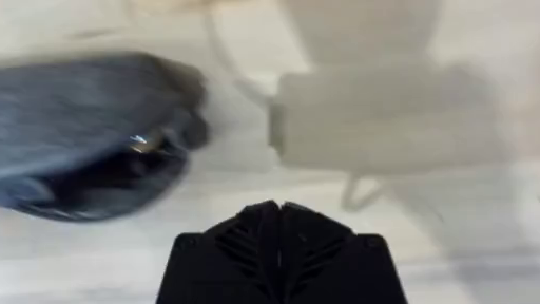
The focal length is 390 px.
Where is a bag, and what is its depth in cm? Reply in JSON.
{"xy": [68, 135], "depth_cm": 20.4}
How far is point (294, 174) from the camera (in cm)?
28.8
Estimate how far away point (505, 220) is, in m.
0.29
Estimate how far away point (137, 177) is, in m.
0.25
